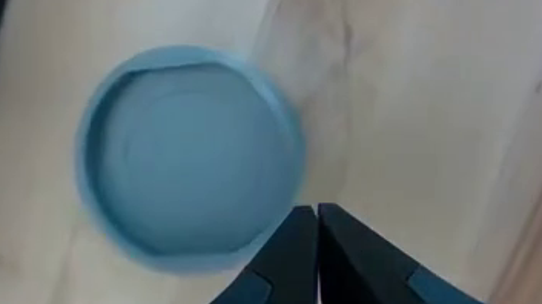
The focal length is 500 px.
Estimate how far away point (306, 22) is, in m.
0.17
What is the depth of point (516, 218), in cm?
15.7
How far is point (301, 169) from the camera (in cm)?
16.2
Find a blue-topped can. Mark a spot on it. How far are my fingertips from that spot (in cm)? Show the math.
Where the fingertips would meet: pixel (313, 227), depth ≈ 11.0 cm
Blue-topped can: pixel (189, 158), depth ≈ 15.1 cm
Forward = object depth - fingertip depth = 15.1 - 11.0 = 4.1 cm
Right of the fingertips ≈ -3.4 cm
Down from the fingertips ≈ -1.3 cm
Straight-line distance = √(forward² + right² + down²) = √(4.1² + (-3.4)² + (-1.3)²) = 5.5 cm
